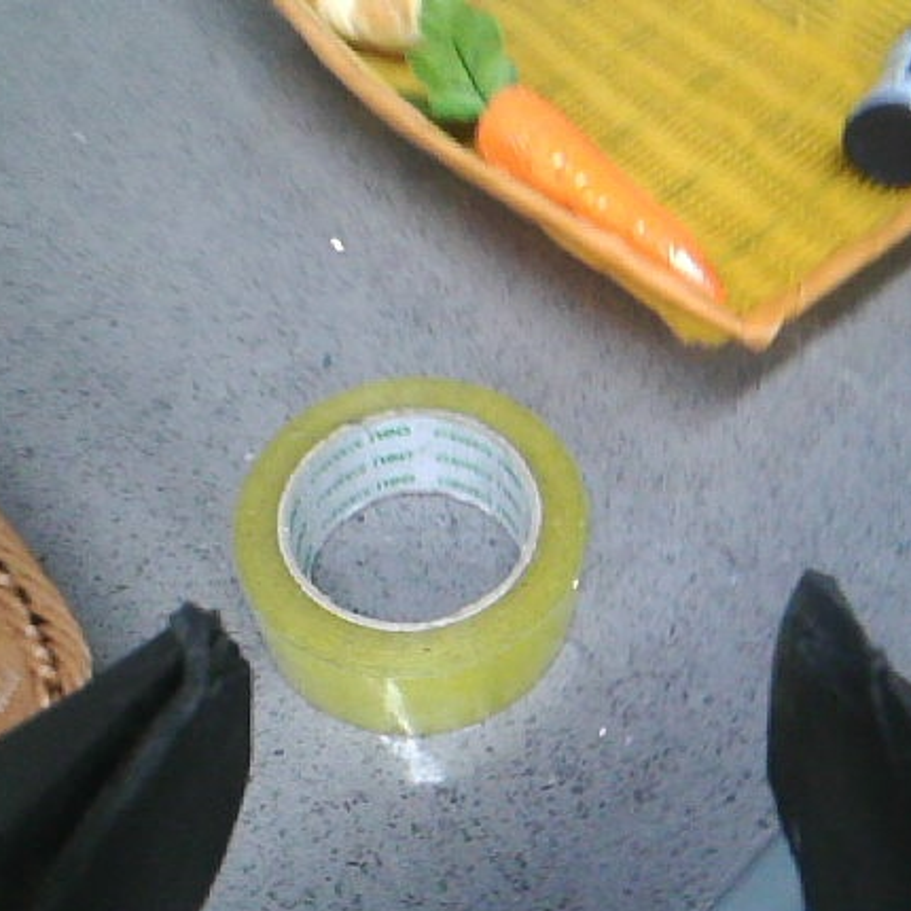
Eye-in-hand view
Does the tape stretch wider than 0.05 m? Reply YES or NO.
Answer: YES
Tell me the distance from the camera to the toy carrot at (528, 138). Report lengths in metres. Answer in a sentence.
Answer: That's 0.442 m.
Need the closer of the tape and the yellow basket at (723, 100) to the camera. Answer in a sentence.
Answer: The tape sits closer.
